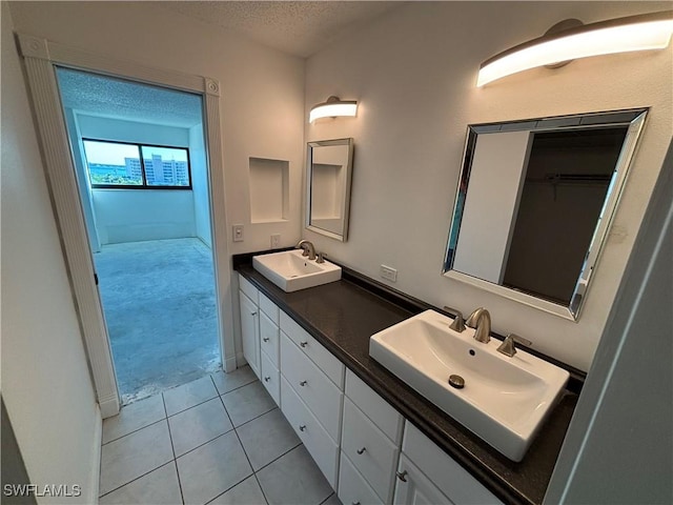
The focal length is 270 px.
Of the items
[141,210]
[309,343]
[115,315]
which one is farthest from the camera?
[141,210]

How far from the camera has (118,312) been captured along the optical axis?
3.02 metres

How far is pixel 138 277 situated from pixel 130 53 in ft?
11.6

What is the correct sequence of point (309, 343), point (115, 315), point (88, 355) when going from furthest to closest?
point (115, 315) > point (88, 355) > point (309, 343)

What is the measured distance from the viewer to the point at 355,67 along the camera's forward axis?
162cm

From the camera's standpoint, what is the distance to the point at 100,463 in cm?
147

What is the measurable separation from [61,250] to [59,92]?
31.7 inches

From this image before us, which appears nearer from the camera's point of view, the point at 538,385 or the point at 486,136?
the point at 538,385

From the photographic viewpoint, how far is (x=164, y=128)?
18.9 feet

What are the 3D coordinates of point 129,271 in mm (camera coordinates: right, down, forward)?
(-3285, 309, 4234)

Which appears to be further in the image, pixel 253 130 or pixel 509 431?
pixel 253 130

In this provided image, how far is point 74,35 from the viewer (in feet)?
4.26

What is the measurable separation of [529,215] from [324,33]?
159 centimetres

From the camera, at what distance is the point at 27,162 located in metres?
1.08

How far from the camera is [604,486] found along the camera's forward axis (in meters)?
0.37

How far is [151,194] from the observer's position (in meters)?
5.98

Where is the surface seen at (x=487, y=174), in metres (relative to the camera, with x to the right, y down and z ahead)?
(0.64, -0.33, 1.13)

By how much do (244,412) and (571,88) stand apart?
2.37 metres

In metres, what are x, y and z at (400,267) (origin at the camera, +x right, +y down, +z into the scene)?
(0.37, 0.09, 1.53)

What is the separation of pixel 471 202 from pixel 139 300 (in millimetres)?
3842

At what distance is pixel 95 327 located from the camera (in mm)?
1615

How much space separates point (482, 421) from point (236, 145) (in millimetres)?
1959

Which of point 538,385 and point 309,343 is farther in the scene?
point 309,343
